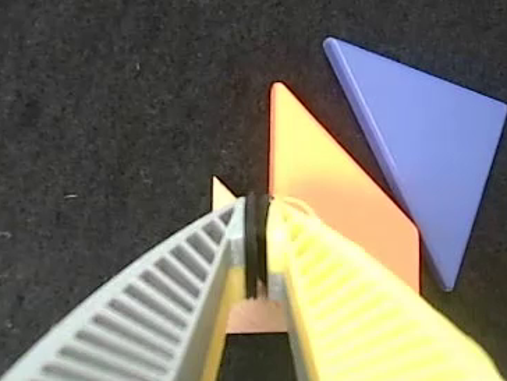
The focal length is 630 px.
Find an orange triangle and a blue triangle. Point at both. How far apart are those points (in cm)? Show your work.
Orange triangle: pixel (333, 200), depth: about 14.7 cm
Blue triangle: pixel (425, 145), depth: about 15.1 cm
Gap in the image plane: about 2.5 cm
Depth gap = 15.1 - 14.7 = 0.4 cm
Distance = sqrt(gap in the image plane^2 + depth gap^2) = sqrt(2.5^2 + 0.4^2) = 2.5 cm
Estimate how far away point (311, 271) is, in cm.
10.7
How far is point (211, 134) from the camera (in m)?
0.153
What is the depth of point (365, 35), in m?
0.161
